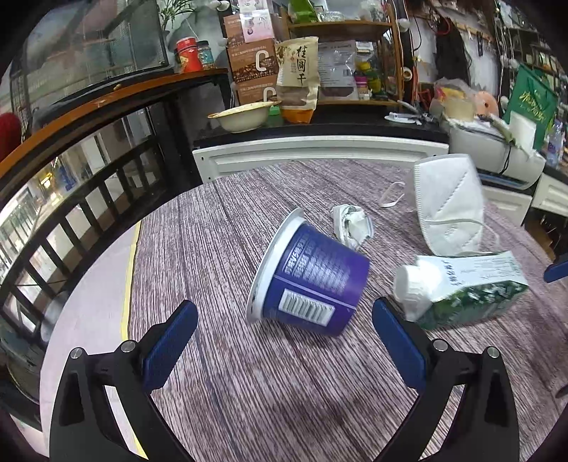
1. Distance of the green-and-white carton located at (465,287) from the lens in meters?
0.112
2. Distance of the white cabinet panel located at (312,149) from the lens in meters?
0.544
3. Distance of the white face mask located at (449,205) from the lens in meters?
0.165
4. Distance of the purple cup located at (309,280) from the lens in meters?
0.119
5. Distance of the round table located at (249,390) from the lens in meters?
0.132
